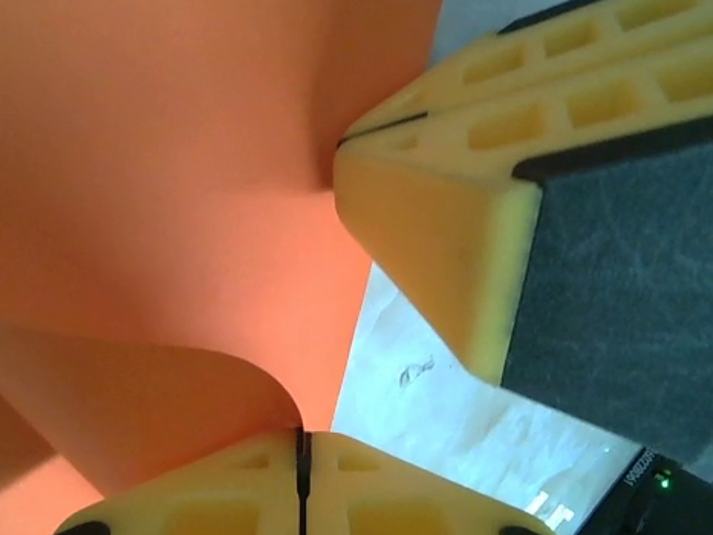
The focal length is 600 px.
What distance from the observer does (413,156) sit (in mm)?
86

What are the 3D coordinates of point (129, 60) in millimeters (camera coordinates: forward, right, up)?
(76, -30, 27)

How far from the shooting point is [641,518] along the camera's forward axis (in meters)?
0.386

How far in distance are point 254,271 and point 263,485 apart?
0.137ft

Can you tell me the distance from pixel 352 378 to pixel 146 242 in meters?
0.068

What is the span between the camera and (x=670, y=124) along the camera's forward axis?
0.068 meters

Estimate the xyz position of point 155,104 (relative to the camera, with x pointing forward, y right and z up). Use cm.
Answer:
(8.1, -2.8, 2.3)

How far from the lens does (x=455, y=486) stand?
7.5cm

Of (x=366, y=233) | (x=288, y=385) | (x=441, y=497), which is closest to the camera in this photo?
(x=441, y=497)

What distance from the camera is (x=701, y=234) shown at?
0.223ft

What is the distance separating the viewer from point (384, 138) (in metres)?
0.095

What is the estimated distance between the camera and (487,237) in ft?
0.244

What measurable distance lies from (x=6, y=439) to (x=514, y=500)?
0.724ft

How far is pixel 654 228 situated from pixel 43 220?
0.074 m

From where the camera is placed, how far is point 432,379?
0.169 m

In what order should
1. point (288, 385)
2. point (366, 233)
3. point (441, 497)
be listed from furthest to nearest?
point (288, 385), point (366, 233), point (441, 497)

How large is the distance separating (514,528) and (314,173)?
65 mm

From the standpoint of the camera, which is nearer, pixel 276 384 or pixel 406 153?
pixel 406 153

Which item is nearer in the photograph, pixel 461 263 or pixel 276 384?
pixel 461 263

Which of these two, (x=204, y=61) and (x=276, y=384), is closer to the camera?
(x=204, y=61)

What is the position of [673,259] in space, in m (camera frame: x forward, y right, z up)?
(0.071, 0.035, 0.001)

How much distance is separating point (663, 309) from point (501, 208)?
24mm

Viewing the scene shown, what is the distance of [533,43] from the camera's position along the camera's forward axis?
0.325 ft
